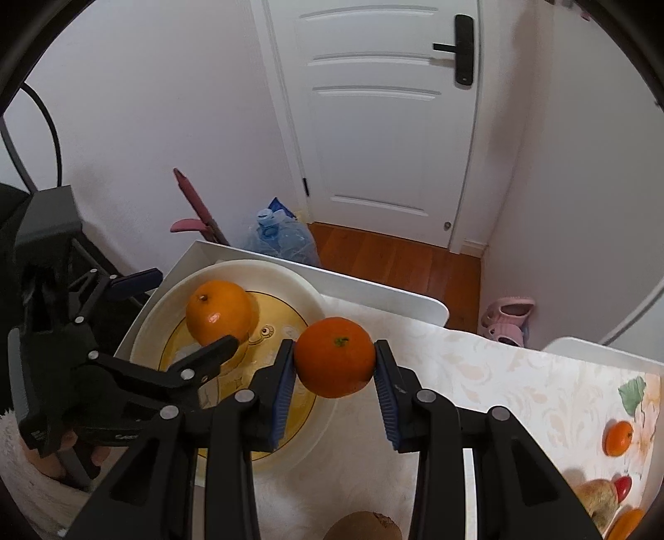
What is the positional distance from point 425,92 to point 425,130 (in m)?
0.159

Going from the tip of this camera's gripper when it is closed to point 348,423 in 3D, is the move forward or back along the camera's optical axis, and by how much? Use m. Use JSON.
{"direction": "forward", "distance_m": 0.039}

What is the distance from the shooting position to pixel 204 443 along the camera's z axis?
62mm

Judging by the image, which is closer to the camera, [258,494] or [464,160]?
[258,494]

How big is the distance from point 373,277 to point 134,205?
100.2 centimetres

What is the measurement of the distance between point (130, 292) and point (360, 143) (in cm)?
101.2

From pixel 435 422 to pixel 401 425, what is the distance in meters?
0.011

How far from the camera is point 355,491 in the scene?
0.135 meters

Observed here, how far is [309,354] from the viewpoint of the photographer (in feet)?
0.335

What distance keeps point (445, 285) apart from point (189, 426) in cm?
118.4

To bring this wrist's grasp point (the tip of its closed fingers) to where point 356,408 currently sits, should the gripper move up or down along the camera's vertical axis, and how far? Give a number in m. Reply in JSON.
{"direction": "down", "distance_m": 0.057}

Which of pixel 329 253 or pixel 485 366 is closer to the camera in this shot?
pixel 485 366

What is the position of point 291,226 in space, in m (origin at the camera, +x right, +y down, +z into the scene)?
(-0.138, -0.191, 0.844)

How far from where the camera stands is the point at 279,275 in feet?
0.719

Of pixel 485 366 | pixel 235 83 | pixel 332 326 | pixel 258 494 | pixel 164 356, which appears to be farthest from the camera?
pixel 235 83

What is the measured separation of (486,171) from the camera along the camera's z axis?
79.5 cm

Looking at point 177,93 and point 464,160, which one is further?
point 464,160

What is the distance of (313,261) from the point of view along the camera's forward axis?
0.881 m

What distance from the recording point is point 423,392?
0.077 meters

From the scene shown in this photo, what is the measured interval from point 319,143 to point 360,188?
0.284 metres

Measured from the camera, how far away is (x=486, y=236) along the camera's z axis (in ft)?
3.411

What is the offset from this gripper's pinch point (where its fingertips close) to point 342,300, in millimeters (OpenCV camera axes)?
(8, -22, 96)

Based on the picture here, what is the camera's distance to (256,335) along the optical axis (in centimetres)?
21.5

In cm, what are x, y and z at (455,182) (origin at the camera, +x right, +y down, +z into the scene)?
(50.4, -41.4, 90.4)

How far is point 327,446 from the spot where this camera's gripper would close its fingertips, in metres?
0.088

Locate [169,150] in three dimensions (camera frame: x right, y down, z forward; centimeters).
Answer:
(-46.8, -38.2, 55.2)

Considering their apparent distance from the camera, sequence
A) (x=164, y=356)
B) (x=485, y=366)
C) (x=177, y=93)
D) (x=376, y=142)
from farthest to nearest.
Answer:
(x=376, y=142)
(x=177, y=93)
(x=164, y=356)
(x=485, y=366)
